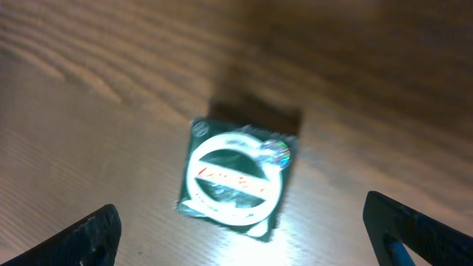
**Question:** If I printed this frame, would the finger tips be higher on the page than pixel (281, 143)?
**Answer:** No.

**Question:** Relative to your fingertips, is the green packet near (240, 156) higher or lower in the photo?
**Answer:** Higher.

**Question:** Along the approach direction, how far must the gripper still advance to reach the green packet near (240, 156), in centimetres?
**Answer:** About 5 centimetres.

